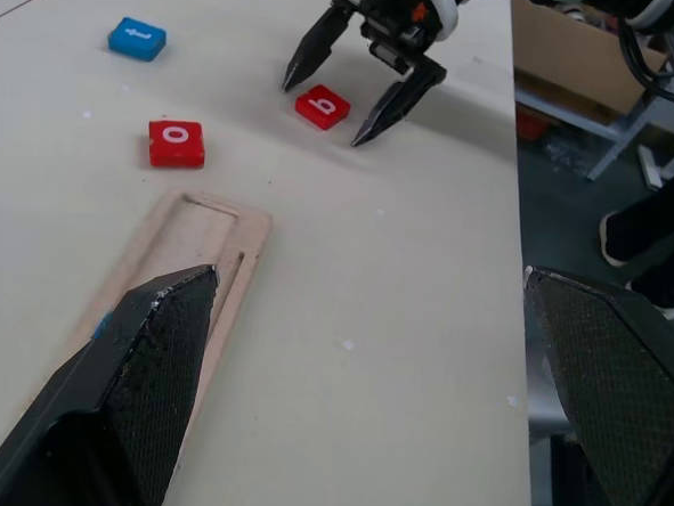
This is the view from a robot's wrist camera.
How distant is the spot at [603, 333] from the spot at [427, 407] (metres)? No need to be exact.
That's roughly 0.15 metres.

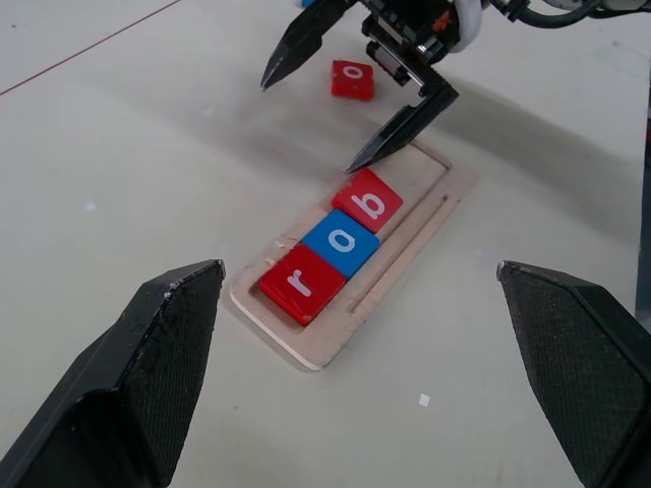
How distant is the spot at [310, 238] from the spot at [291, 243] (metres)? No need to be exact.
That's roughly 0.01 metres.

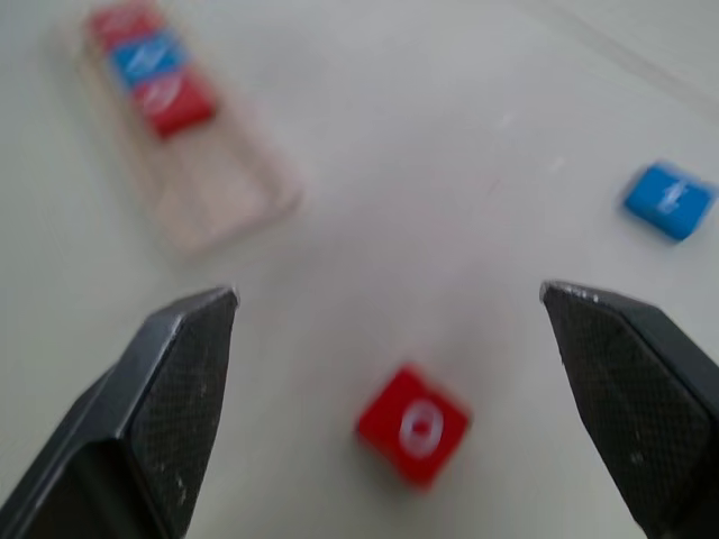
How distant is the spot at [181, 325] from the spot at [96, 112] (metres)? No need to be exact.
That's roughly 0.19 metres.

